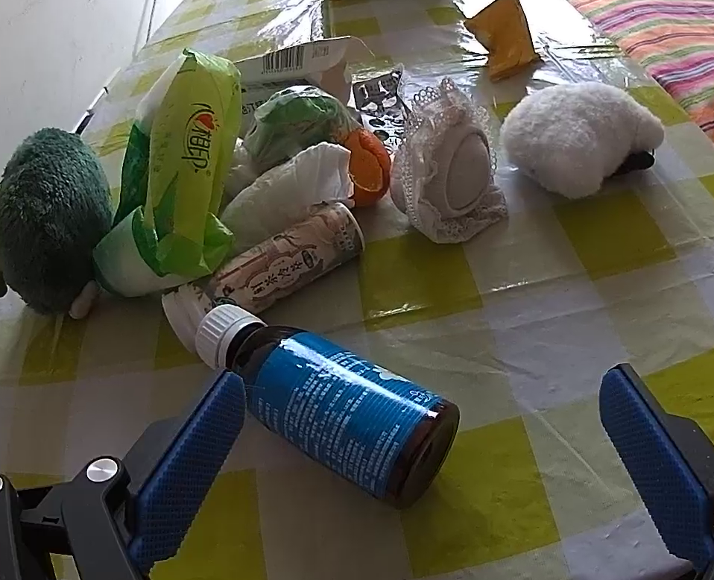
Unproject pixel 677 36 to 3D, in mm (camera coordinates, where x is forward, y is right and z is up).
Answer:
(349, 339, 271)

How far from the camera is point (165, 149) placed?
7.90 inches

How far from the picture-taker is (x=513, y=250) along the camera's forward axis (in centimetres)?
22.9

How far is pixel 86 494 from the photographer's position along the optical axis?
0.067 metres

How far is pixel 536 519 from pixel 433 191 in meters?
0.154

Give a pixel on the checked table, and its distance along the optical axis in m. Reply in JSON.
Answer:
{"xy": [566, 297], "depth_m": 0.206}

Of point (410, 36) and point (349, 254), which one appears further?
point (410, 36)

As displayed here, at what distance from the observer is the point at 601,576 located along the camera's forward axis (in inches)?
5.17

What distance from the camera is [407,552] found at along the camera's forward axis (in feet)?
0.510

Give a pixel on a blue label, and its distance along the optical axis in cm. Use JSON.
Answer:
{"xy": [344, 414], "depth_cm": 14.8}

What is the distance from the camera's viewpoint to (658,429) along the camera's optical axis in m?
0.076

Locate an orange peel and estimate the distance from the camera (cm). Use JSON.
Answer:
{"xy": [364, 168], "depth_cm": 23.9}

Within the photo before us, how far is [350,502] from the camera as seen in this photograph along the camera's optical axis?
6.75 inches

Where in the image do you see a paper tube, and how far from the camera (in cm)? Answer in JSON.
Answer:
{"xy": [286, 267], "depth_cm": 21.7}

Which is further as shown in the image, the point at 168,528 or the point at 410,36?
the point at 410,36

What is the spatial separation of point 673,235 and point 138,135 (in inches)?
12.58

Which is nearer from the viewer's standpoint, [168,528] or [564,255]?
[168,528]

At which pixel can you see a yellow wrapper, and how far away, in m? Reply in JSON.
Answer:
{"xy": [504, 31], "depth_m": 0.319}

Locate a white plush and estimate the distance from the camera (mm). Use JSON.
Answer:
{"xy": [573, 137], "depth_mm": 209}

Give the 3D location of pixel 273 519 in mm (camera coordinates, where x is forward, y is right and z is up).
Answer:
(171, -37, -95)

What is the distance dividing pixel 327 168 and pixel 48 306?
0.598 ft

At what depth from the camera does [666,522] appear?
66 millimetres

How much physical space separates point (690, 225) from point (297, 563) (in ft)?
0.879
